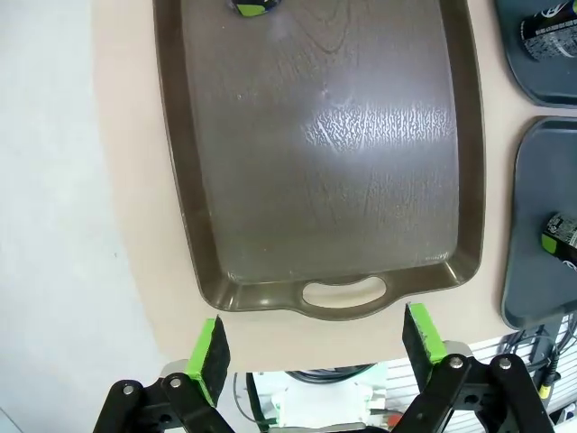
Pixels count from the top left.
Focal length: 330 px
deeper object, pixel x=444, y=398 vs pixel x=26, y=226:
Pixel x=26, y=226
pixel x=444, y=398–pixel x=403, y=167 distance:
26 cm
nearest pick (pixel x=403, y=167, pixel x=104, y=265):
Pixel x=403, y=167
